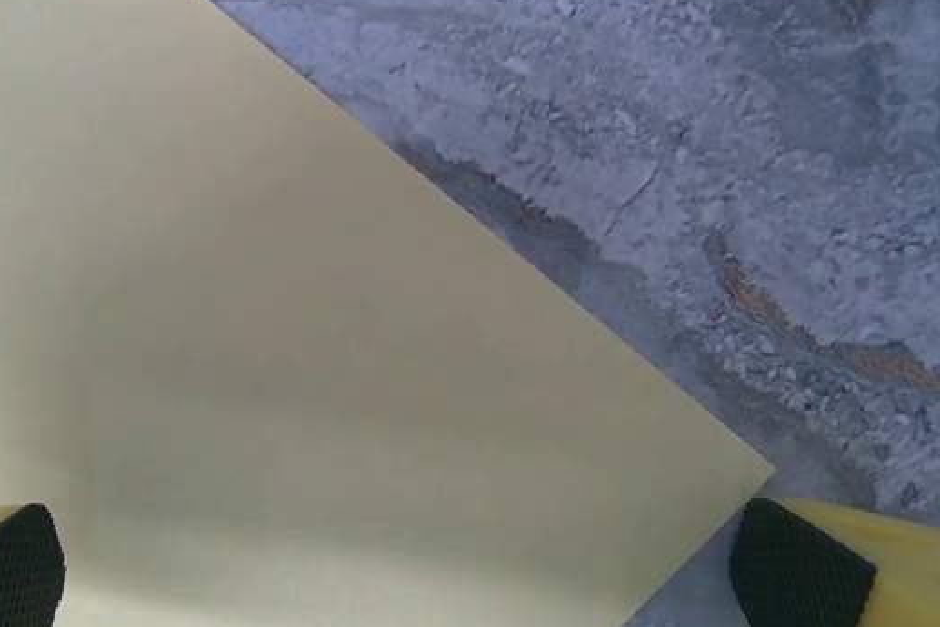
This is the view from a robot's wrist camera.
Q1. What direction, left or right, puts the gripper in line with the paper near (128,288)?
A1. Left

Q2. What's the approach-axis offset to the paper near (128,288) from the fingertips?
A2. 2.0 centimetres

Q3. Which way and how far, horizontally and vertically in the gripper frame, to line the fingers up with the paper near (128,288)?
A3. Left by 3.8 centimetres and up by 2.6 centimetres

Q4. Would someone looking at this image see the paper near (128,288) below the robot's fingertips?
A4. No

